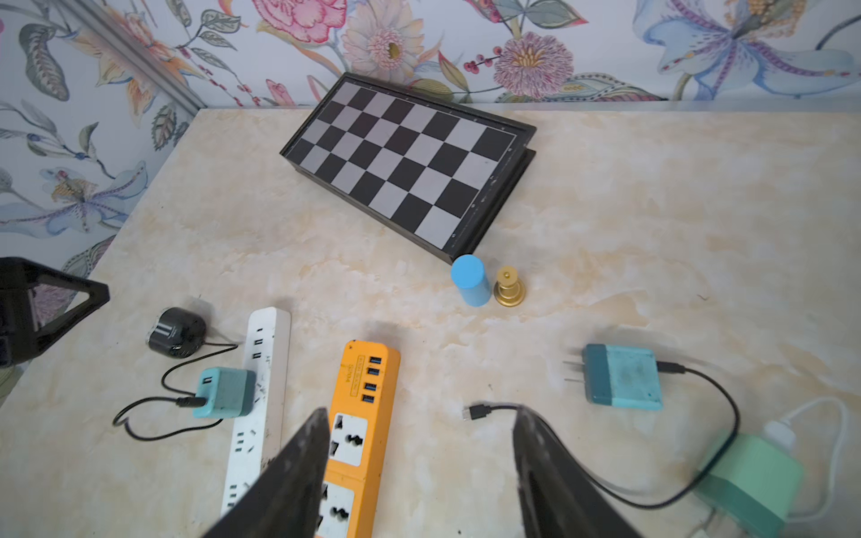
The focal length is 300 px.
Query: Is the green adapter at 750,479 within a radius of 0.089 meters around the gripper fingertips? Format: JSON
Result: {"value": false}
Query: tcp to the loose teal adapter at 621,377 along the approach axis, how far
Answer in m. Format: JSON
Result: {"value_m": 0.100}
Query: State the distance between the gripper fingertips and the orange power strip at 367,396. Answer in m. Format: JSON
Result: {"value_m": 0.198}
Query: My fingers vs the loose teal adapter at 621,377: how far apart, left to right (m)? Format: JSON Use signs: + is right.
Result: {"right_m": 0.147}
